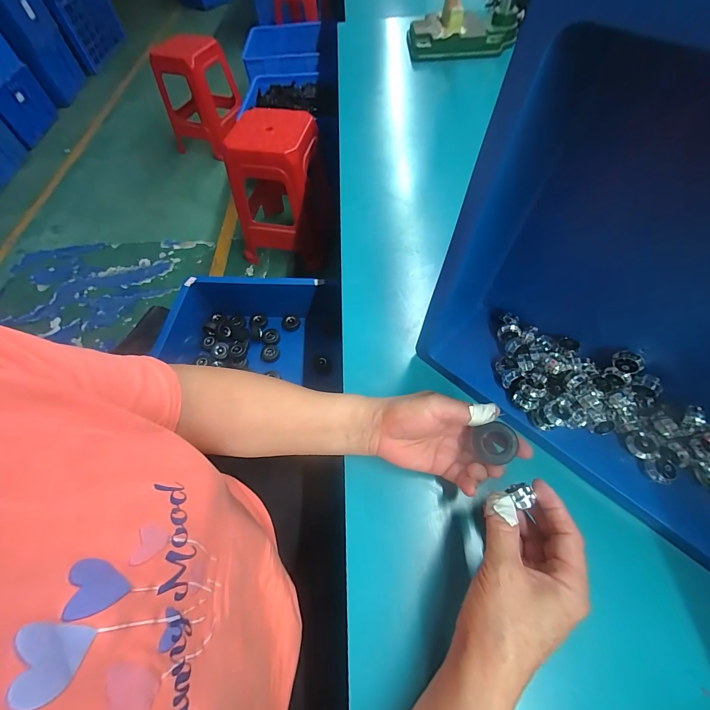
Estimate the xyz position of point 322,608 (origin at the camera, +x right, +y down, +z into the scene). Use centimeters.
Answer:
(-4.8, 37.1, 48.1)

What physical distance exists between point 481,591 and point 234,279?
648mm

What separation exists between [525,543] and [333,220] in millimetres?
1216

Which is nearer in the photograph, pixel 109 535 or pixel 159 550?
pixel 109 535

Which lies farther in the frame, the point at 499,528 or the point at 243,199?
the point at 243,199

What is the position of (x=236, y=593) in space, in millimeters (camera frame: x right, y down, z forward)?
(-97, 196, 270)

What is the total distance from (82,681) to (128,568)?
4.6 centimetres

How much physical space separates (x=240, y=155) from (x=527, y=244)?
1211 millimetres

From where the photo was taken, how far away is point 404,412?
0.297 meters

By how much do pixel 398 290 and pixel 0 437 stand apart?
1.295ft

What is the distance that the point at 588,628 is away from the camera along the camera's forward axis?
28.5 centimetres

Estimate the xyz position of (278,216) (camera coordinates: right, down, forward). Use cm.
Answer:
(-39.6, -71.4, 169.4)

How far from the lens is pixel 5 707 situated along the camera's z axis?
0.402 feet

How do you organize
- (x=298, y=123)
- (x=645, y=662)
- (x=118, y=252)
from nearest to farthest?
(x=645, y=662) → (x=298, y=123) → (x=118, y=252)

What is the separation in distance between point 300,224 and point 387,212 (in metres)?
0.877

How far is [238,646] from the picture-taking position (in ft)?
0.820

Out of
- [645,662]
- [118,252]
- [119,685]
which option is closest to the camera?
[119,685]

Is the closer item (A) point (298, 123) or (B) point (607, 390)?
(B) point (607, 390)

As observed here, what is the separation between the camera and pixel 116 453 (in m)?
0.210

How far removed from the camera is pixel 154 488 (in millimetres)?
220

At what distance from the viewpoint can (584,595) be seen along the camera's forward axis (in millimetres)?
219

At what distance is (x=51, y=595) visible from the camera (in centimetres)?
15.0

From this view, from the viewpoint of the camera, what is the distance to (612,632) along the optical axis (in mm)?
283
